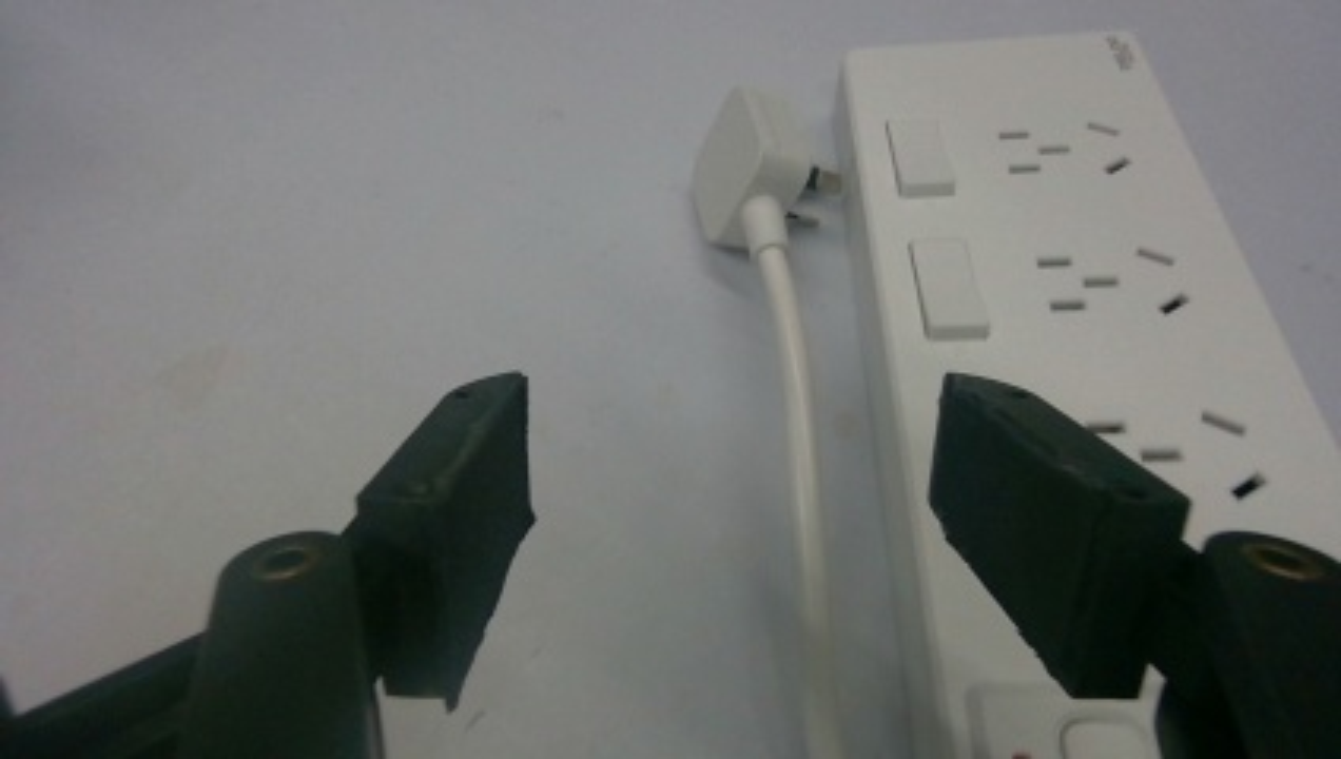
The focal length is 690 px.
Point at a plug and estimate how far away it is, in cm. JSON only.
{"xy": [751, 166], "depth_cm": 18.1}
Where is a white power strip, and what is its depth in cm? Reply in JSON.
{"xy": [1054, 279], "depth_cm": 16.2}
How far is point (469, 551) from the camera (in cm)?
7.4
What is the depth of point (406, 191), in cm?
23.6
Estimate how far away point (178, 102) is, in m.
0.277
